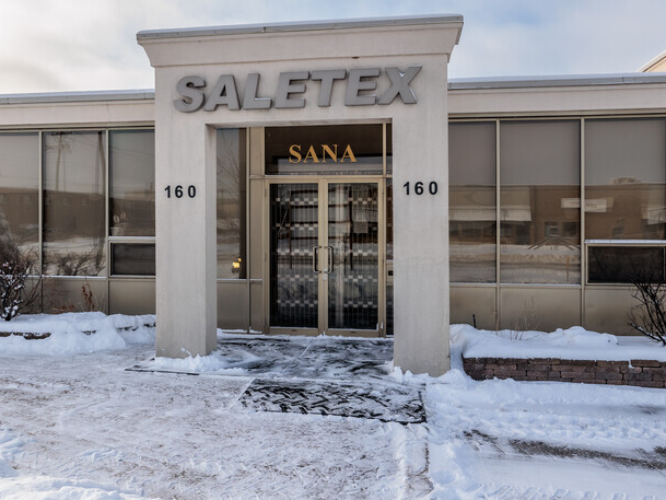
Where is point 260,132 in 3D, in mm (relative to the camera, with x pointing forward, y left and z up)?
(9135, 1247, 2015)

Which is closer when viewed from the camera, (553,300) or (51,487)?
(51,487)

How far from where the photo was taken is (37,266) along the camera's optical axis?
9.58 m

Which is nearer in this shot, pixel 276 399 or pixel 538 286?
pixel 276 399

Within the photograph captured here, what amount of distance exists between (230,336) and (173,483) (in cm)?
496

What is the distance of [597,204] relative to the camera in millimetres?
8661

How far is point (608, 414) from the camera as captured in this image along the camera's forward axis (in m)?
5.79

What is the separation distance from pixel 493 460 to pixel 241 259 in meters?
5.70

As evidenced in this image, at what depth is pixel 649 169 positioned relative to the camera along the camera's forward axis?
8584 millimetres

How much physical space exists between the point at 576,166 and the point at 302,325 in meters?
5.15

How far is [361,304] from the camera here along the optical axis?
9121 millimetres

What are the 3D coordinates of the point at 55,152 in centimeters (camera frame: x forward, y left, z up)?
(959, 509, 178)

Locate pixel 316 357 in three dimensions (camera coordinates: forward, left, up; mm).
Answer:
(7724, 243, -1511)

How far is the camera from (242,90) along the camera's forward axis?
22.9 ft

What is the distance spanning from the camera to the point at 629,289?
8.54 m

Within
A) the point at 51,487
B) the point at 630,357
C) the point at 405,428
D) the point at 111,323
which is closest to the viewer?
the point at 51,487

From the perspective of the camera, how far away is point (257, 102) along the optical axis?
6881 millimetres

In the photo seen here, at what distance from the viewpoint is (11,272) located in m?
8.99

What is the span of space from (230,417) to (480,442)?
93.7 inches

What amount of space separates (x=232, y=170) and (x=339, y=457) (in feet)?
19.5

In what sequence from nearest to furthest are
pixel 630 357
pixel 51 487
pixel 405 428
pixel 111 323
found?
pixel 51 487, pixel 405 428, pixel 630 357, pixel 111 323

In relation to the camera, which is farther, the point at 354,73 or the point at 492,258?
the point at 492,258

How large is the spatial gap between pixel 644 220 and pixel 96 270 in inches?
360
